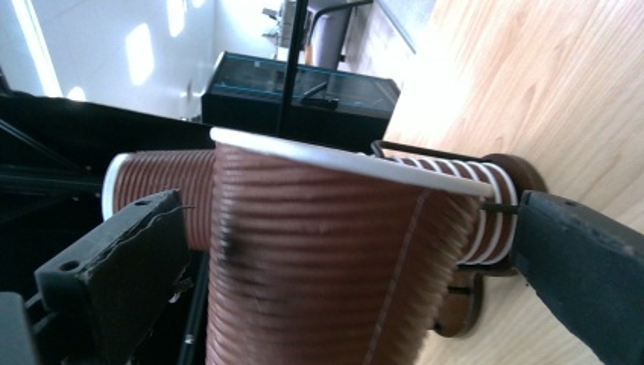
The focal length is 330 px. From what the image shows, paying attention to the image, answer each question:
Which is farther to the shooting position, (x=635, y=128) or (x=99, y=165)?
(x=99, y=165)

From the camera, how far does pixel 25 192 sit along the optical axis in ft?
4.123

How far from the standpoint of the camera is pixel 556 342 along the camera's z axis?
0.230m

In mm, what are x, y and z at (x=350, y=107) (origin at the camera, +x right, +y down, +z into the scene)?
(147, -376, 1634)

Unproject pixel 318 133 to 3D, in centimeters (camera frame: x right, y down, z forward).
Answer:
(-1.0, -23.4, 154.7)

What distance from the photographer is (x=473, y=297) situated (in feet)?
0.995

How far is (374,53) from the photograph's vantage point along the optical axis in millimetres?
2744

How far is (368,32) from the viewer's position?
297.0 centimetres

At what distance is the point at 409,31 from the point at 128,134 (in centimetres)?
172.6

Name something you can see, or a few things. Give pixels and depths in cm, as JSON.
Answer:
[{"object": "cup", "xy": [319, 266], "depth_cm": 8.1}]

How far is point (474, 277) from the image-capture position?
0.305m

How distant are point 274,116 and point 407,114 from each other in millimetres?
1126

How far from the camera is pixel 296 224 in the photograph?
8.0 cm

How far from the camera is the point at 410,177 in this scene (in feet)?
0.253

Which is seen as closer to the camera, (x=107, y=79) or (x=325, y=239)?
(x=325, y=239)

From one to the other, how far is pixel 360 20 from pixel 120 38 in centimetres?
218.4

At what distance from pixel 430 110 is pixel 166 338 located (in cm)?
107.1

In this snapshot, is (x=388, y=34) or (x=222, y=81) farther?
(x=388, y=34)
